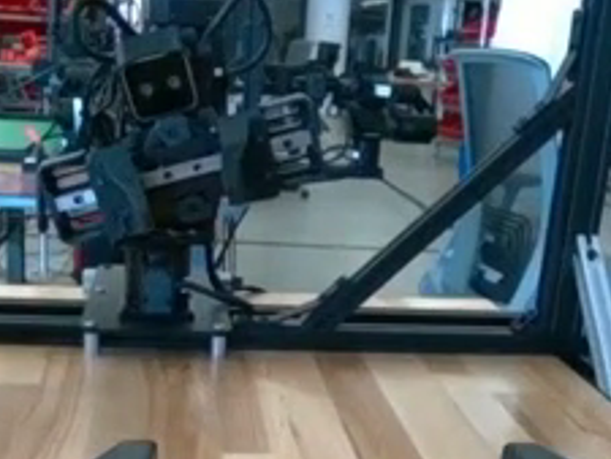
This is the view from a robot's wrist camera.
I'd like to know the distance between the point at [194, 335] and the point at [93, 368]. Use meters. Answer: 0.093
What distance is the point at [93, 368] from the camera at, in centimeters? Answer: 69.6
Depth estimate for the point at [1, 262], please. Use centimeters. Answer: 281.5
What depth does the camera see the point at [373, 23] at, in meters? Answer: 4.453
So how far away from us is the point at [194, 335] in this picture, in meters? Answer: 0.746
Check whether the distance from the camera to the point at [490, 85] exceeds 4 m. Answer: no
